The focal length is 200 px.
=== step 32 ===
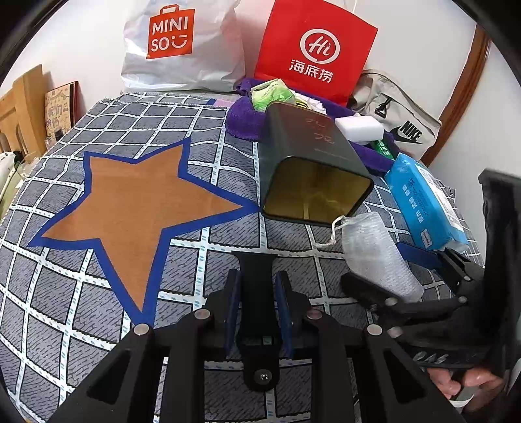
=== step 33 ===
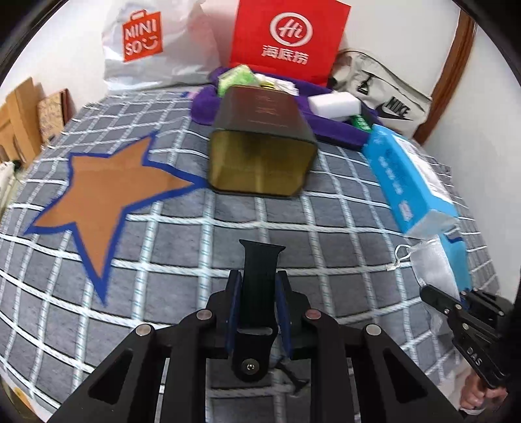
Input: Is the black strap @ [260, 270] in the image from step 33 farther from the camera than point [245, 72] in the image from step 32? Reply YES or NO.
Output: NO
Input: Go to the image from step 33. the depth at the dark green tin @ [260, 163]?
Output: Around 14.4 cm
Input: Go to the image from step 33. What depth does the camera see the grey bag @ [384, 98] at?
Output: Around 34.6 cm
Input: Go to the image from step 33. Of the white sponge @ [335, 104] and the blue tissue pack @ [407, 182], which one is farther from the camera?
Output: The white sponge
